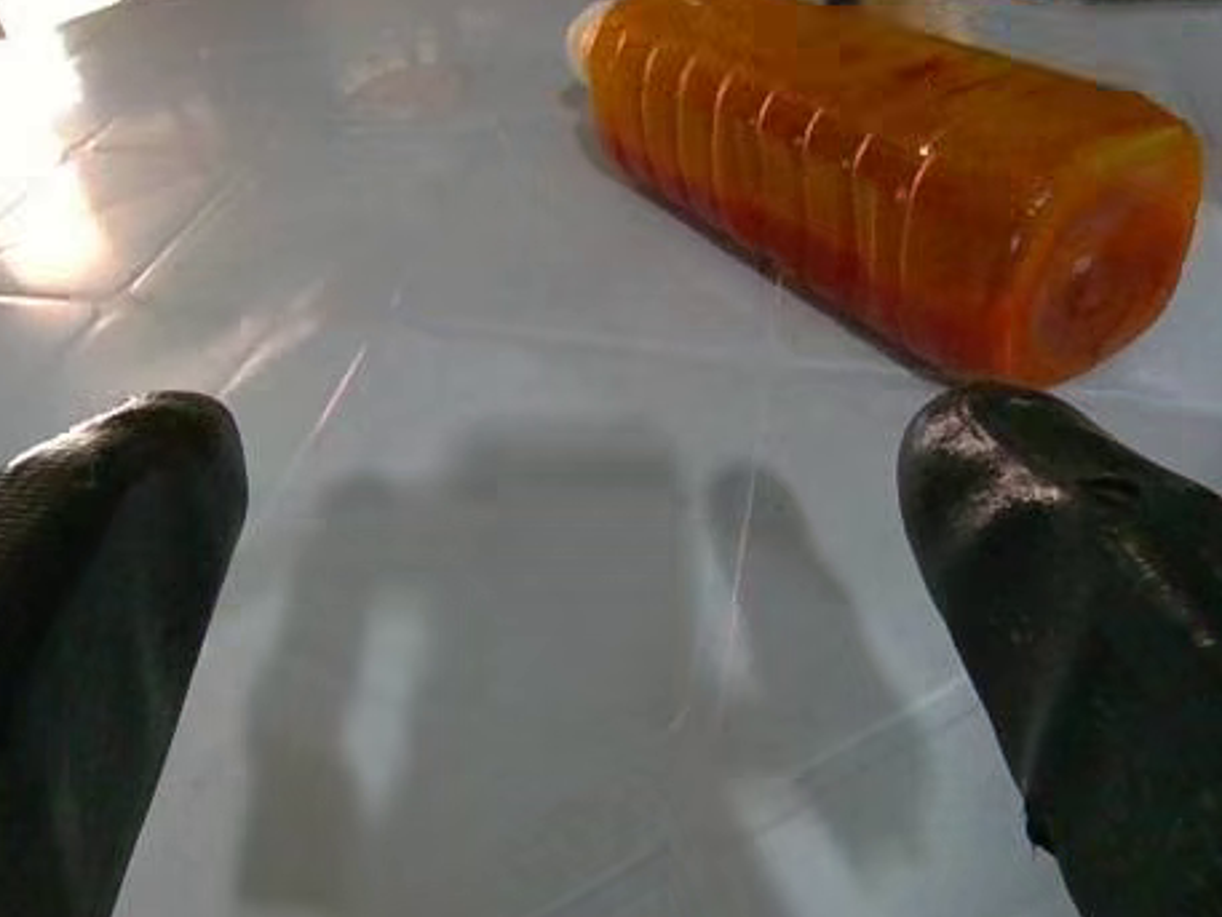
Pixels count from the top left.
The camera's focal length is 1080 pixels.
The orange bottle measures 7.0 centimetres across.
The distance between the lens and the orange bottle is 23.2 centimetres.
